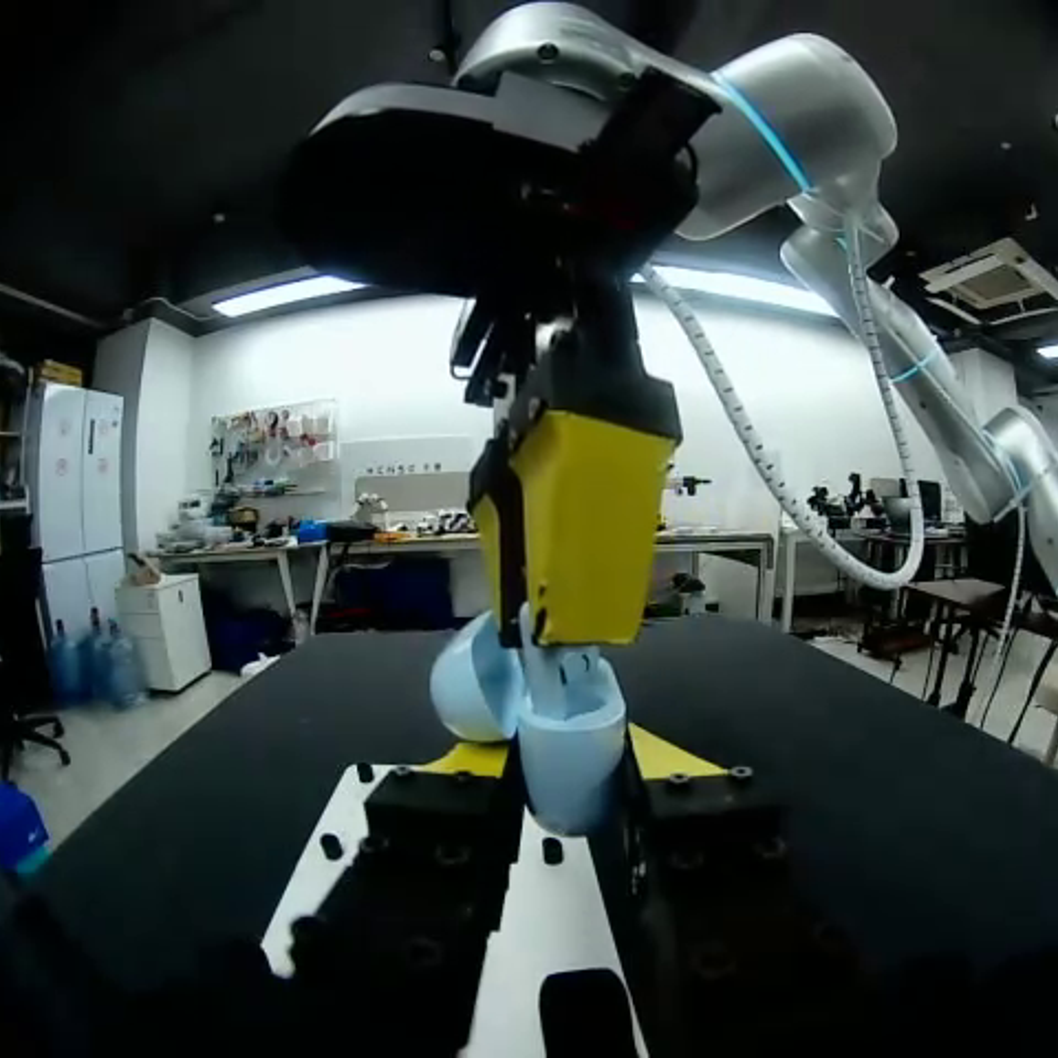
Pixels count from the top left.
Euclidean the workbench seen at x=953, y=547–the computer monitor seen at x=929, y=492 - 0.758 m.
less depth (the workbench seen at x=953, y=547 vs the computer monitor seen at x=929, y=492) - The workbench.
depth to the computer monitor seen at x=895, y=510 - 2.333 m.
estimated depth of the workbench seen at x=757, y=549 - 2.457 m.
